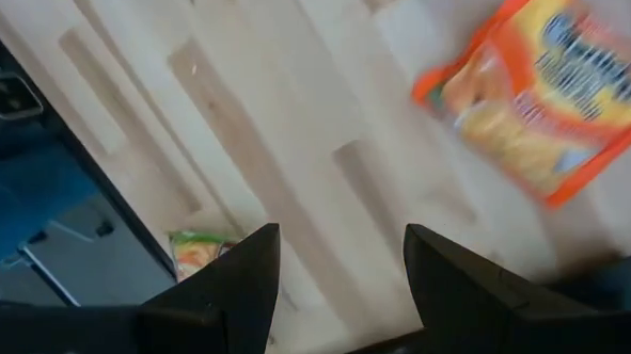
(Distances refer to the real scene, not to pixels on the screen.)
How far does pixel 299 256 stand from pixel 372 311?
3.91 inches

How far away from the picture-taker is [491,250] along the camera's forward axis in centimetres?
31.9

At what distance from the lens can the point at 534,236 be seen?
30.7cm

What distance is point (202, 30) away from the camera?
298mm

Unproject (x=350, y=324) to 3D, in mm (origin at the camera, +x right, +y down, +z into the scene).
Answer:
(39, 164, 380)

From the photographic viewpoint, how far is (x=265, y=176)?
0.336m

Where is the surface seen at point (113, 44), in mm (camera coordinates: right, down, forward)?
(-188, -124, 317)

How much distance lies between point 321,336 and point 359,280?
0.300ft

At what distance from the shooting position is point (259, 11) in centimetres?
28.5

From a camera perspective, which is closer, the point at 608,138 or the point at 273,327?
the point at 608,138

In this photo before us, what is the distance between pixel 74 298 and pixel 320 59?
73.97 inches

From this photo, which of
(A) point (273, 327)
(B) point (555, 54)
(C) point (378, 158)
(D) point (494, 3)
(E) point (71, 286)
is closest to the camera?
(B) point (555, 54)

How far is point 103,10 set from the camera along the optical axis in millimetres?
308

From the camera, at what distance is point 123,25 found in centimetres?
30.9

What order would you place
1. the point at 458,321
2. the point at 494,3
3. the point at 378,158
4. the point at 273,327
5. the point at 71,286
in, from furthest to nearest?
the point at 71,286 → the point at 273,327 → the point at 378,158 → the point at 494,3 → the point at 458,321

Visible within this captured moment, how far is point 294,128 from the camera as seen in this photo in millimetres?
314

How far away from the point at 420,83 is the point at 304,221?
0.166 metres

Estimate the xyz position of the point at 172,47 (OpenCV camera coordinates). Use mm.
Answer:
(-129, -117, 308)

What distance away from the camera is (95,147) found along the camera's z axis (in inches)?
14.17

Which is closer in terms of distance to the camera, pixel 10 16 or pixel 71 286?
pixel 10 16

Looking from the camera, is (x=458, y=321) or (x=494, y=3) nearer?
(x=458, y=321)

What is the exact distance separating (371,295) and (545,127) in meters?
0.224

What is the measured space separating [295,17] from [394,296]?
0.930ft
